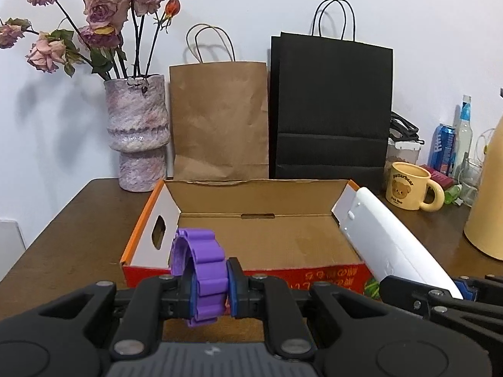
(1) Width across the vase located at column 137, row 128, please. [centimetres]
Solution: About 12.6 centimetres.
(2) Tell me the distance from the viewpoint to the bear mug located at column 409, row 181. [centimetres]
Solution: About 48.6 centimetres.
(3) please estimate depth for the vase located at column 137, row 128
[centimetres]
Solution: About 53.0 centimetres.
